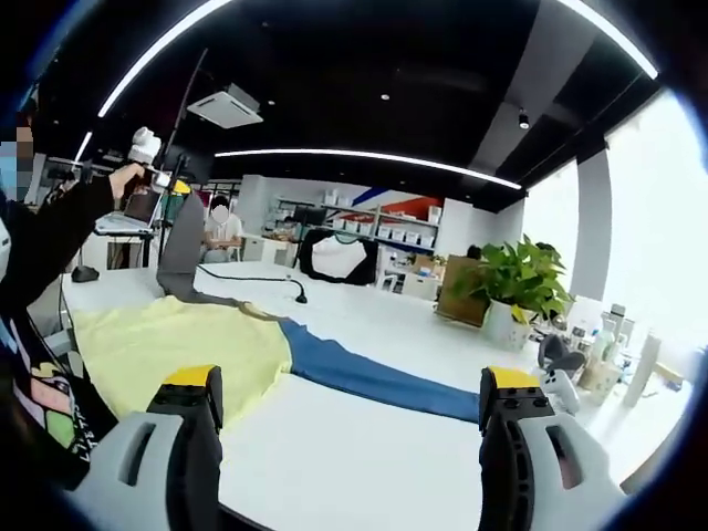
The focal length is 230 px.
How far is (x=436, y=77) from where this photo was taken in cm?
175.3

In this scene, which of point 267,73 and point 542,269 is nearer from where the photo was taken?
point 542,269

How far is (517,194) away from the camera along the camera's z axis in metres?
3.613

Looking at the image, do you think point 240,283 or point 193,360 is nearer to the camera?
point 193,360

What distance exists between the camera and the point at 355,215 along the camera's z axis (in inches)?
211.80

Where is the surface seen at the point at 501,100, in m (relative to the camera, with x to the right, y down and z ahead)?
(1.575, -1.724, 1.604)

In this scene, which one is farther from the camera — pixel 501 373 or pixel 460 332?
pixel 460 332

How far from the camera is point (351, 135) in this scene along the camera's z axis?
365.8 cm

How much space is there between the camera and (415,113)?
2.589m

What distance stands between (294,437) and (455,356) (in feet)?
1.400

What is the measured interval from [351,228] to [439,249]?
6.866 feet

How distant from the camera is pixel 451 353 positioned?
19.67 inches

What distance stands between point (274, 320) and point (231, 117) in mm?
3603

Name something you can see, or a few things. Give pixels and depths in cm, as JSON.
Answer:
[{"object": "potted plant", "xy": [509, 293], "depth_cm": 58.5}, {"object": "garment", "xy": [177, 337], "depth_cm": 29.5}, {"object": "white table", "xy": [365, 443], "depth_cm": 20.0}]

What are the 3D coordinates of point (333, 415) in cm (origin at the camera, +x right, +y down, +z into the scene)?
(-2.2, 18.5, 24.1)

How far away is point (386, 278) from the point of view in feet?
9.443

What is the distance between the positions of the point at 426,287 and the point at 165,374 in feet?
9.840

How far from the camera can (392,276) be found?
2965 millimetres
